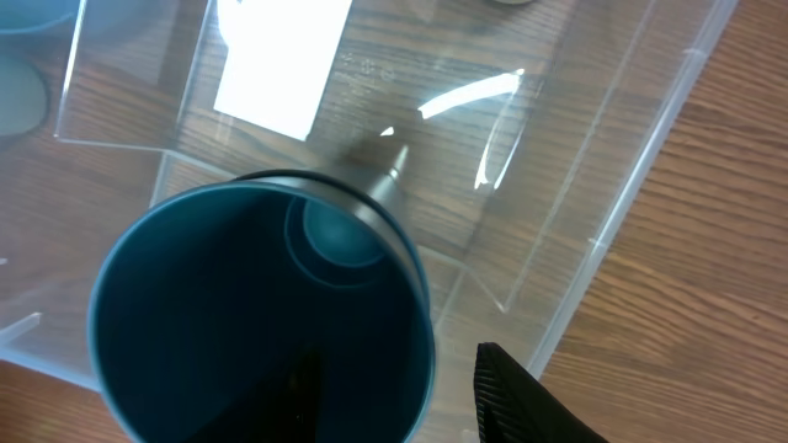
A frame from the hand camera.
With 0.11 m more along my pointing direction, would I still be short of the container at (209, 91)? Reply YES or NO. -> YES
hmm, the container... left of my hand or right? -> left
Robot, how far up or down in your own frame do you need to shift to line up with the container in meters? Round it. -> 0.04 up
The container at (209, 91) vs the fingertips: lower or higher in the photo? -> higher
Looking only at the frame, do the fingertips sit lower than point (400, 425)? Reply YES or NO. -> NO
